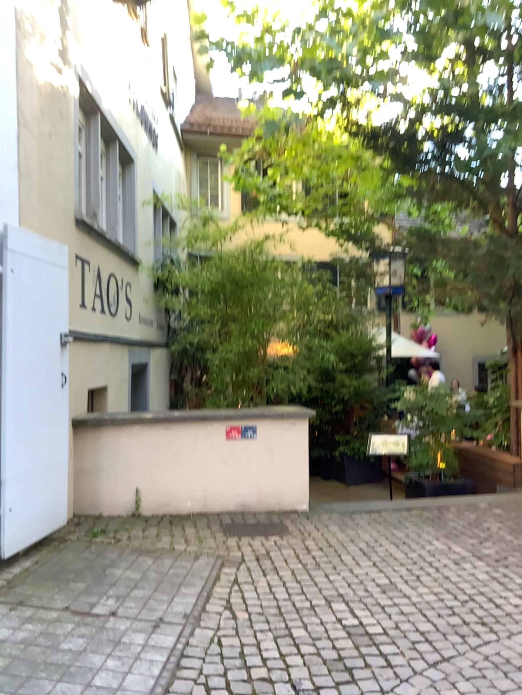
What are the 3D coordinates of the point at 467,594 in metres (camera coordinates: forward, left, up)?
(3.55, -1.27, -1.56)

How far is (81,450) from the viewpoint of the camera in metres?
4.41

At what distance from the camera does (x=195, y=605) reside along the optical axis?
10.6 ft

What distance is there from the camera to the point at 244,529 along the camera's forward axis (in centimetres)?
459

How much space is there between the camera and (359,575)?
150 inches

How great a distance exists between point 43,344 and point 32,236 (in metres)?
0.71

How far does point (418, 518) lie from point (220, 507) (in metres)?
1.69

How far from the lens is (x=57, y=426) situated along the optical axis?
4.01 meters

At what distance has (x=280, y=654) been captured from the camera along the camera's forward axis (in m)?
2.73

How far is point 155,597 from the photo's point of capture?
3285 mm

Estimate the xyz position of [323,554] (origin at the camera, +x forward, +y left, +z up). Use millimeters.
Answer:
(4188, -459, -1544)

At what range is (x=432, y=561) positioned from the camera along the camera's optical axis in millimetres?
4070

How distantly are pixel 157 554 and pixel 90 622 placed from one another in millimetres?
1017

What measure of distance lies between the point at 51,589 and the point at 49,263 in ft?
6.60

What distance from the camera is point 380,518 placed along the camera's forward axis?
16.3 ft

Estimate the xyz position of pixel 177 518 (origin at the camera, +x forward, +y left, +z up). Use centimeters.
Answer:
(473, 68, -145)
